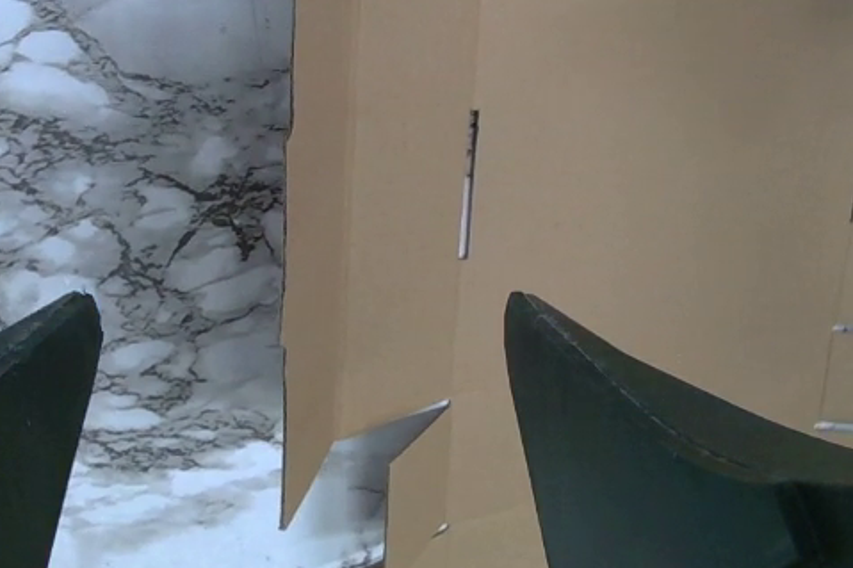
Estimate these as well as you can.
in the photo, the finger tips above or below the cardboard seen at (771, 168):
below
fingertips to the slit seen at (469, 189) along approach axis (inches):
5
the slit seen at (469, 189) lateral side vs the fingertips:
right
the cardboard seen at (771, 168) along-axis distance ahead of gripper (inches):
7
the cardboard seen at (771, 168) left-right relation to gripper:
right
